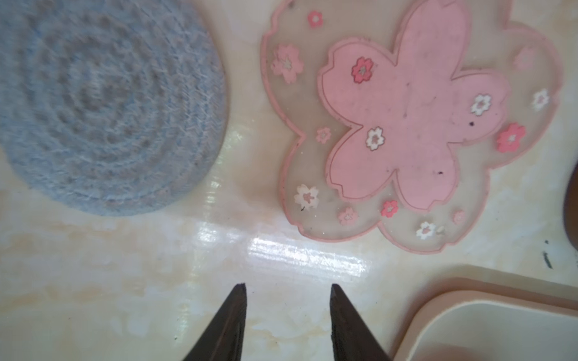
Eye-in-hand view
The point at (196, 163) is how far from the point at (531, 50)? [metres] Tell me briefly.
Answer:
From the point at (531, 50) to the point at (196, 163) it is 0.18 meters.
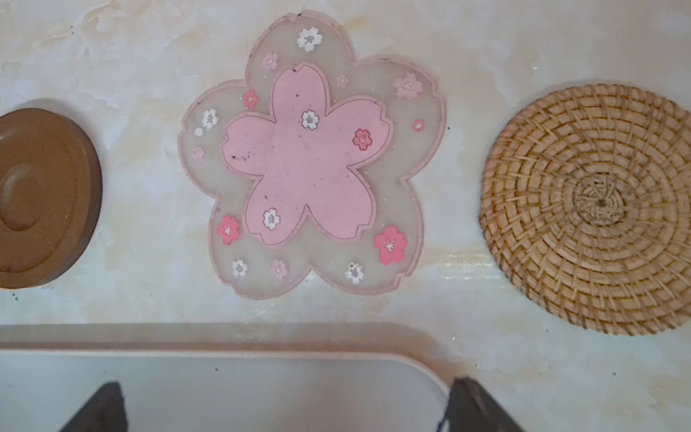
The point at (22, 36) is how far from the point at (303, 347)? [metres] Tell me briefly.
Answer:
From the point at (303, 347) to the point at (22, 36) it is 0.28 meters.
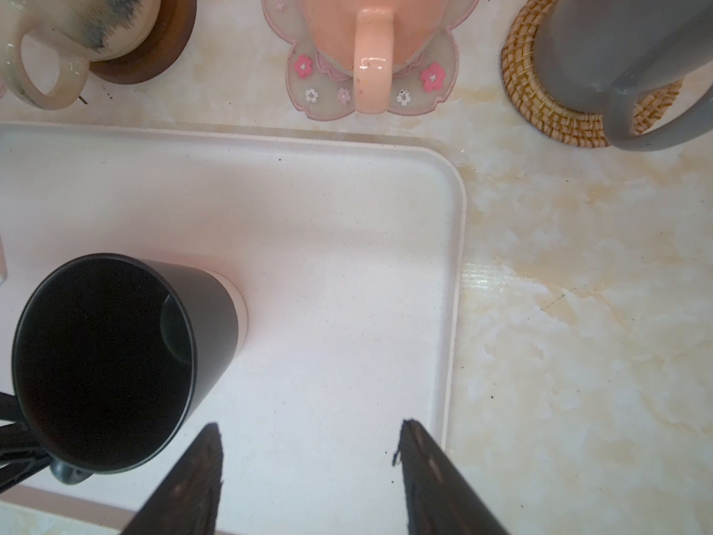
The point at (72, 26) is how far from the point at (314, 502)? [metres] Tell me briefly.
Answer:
From the point at (314, 502) to the point at (72, 26) it is 0.32 meters.
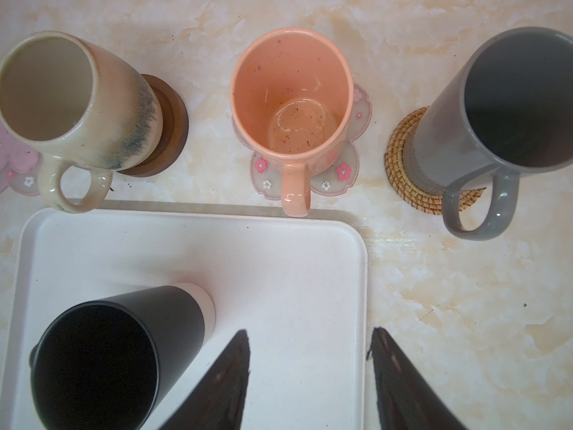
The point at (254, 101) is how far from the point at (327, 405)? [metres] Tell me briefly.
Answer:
From the point at (327, 405) to the point at (254, 101) it is 0.28 meters.
